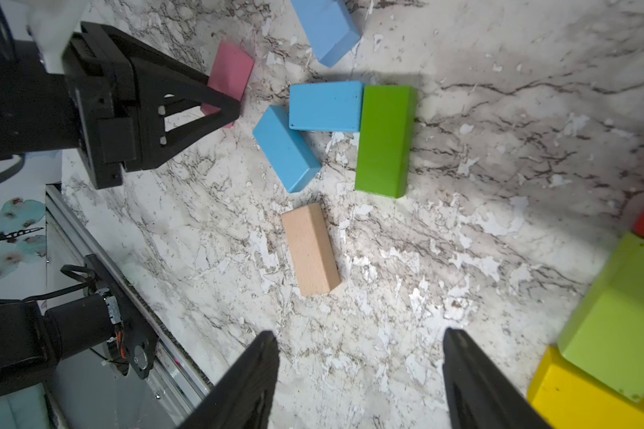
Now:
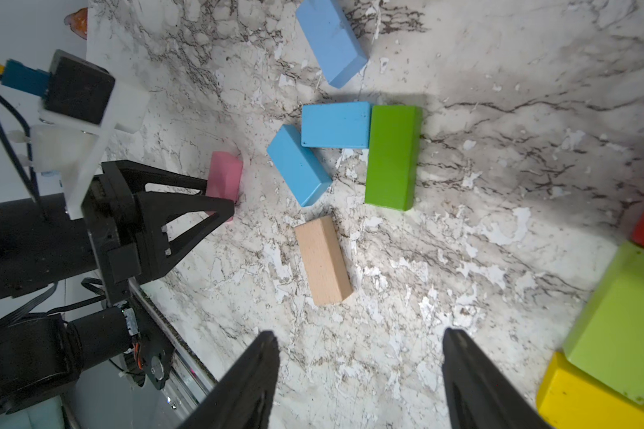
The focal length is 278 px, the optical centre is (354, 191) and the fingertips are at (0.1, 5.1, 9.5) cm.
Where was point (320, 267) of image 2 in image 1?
[307, 257]
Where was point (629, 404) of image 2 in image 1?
[624, 401]
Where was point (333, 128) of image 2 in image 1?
[323, 110]
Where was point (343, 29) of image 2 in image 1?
[334, 1]
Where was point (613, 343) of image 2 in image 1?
[610, 339]
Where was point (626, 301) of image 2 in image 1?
[625, 297]
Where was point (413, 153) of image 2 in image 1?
[407, 138]
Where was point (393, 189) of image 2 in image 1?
[384, 176]
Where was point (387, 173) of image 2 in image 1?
[379, 158]
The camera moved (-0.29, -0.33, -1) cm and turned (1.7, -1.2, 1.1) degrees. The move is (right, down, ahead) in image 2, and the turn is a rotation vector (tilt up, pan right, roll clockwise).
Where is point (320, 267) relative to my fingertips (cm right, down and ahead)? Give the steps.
Match in image 1: (307, 257)
Lens distortion: small
Corrected for the turn = (307, 257) rotated by (-1.7, 1.2, -1.1) degrees = (314, 266)
Disparity in x = 314 - 320 = -6 px, too small to triangulate
Depth by eye ≈ 21.1 cm
Right of the camera ≈ -2.6 cm
Down from the camera ≈ 5.5 cm
Offset = (right, down, depth) - fingertips = (-2.6, 5.5, 21.1) - (0.1, 5.1, 9.5) = (-2.7, 0.4, 11.6) cm
If I closed now, would that point be between the fingertips? no
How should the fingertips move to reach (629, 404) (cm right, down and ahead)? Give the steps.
Match in image 1: (624, 401)
Lens distortion: small
Corrected for the turn = (624, 401) rotated by (-1.7, 1.2, -1.1) degrees = (646, 413)
Disparity in x = 646 - 629 = 17 px
Pixels from centre = 646 - 354 = 292 px
Depth = (focal length * move right - pixels from centre * move ahead) / disparity = (278 * (-0.29) - 292 * (-1)) / 17 = (-80.62 - (-292)) / 17 = 211.38 / 17 = 12.4 cm
Right of the camera ≈ 12.4 cm
Down from the camera ≈ 9.0 cm
Offset = (right, down, depth) - fingertips = (12.4, 9.0, 12.4) - (0.1, 5.1, 9.5) = (12.3, 3.9, 2.9) cm
If I closed now, would that point be between the fingertips? no
